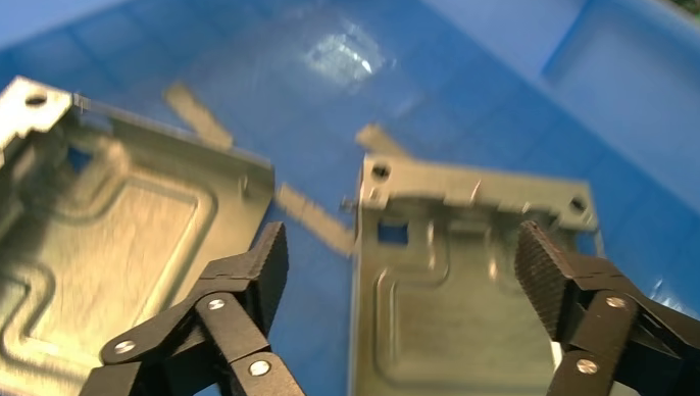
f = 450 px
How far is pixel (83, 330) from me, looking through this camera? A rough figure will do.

162 millimetres or so.

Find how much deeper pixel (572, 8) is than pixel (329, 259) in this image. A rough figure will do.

Pixel (572, 8) is farther by 33 millimetres.

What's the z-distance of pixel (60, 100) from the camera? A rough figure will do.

Looks like 182 millimetres.

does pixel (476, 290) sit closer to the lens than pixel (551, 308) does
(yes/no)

no

